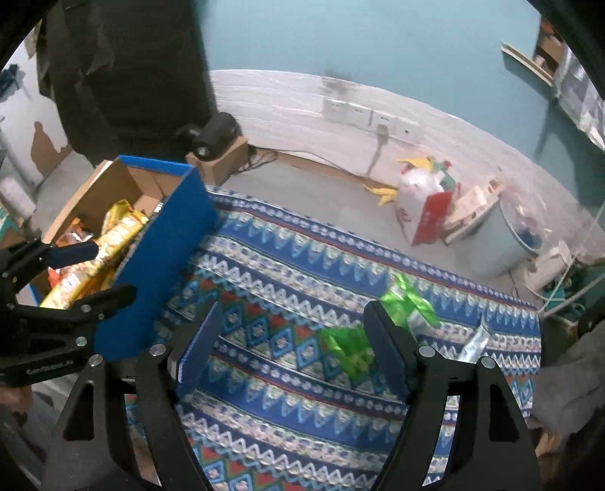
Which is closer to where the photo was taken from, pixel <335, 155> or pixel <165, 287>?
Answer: Pixel <165, 287>.
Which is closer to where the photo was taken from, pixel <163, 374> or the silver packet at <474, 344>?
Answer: Pixel <163, 374>.
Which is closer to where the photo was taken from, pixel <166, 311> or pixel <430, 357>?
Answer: Pixel <430, 357>.
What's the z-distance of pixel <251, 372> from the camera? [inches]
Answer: Approximately 10.0 inches.
